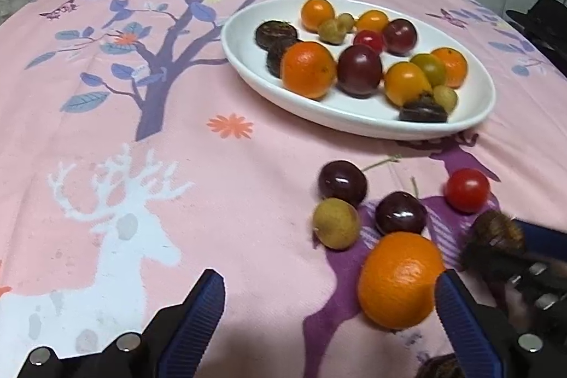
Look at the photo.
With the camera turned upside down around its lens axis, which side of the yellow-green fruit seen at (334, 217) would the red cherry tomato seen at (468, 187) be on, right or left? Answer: left
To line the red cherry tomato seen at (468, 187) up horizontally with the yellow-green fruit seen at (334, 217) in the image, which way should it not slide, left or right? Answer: right
